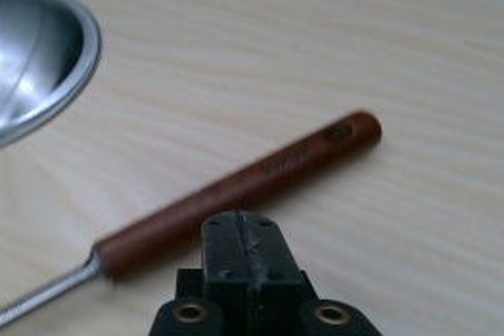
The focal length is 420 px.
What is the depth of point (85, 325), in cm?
14.6
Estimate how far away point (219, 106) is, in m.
0.201
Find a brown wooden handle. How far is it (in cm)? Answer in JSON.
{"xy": [148, 239], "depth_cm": 14.6}
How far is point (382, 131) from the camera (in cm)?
17.2
